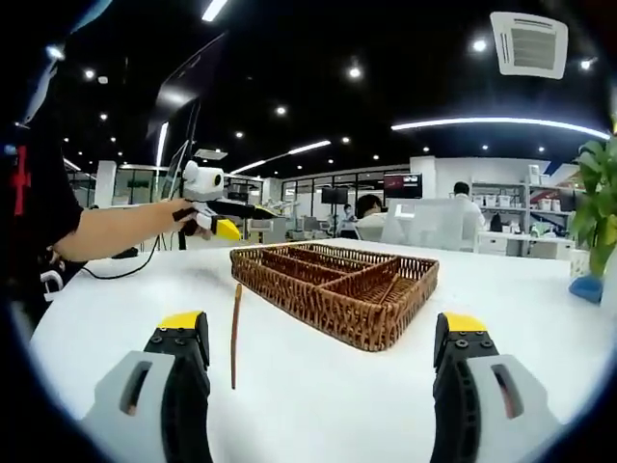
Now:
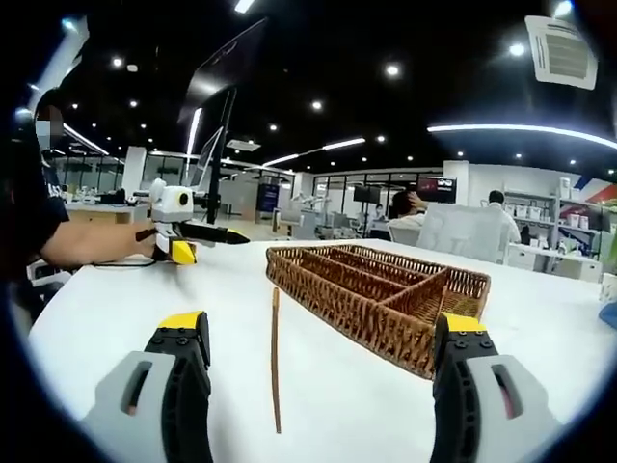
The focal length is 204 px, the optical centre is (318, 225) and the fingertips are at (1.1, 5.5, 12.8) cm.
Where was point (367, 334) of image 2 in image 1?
[311, 314]
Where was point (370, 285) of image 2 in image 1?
[319, 275]
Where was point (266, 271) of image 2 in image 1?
[231, 271]
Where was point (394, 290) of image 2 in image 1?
[339, 278]
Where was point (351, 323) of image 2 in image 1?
[298, 306]
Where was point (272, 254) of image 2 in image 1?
[235, 255]
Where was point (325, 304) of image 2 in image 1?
[277, 292]
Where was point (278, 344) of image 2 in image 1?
[238, 327]
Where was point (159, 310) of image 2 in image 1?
[144, 314]
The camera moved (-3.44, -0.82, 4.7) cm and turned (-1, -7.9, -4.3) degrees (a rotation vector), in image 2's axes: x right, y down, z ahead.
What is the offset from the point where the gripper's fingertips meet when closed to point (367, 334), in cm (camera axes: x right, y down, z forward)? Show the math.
Match in image 1: (311, 314)
Lens distortion: too large to triangulate
Depth ≈ 18.1 cm
Right of the camera ≈ 5.0 cm
Down from the camera ≈ 11.1 cm
Offset = (right, down, depth) - fingertips = (5.0, 11.1, 18.1) - (1.1, 5.5, 12.8) = (3.9, 5.6, 5.3) cm
Between the fingers? no
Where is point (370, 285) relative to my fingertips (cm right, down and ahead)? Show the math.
Match in image 1: (319, 275)
Lens distortion: too large to triangulate
Depth ≈ 28.3 cm
Right of the camera ≈ 7.6 cm
Down from the camera ≈ 8.8 cm
Offset = (right, down, depth) - fingertips = (7.6, 8.8, 28.3) - (1.1, 5.5, 12.8) = (6.5, 3.3, 15.5) cm
Between the fingers? no
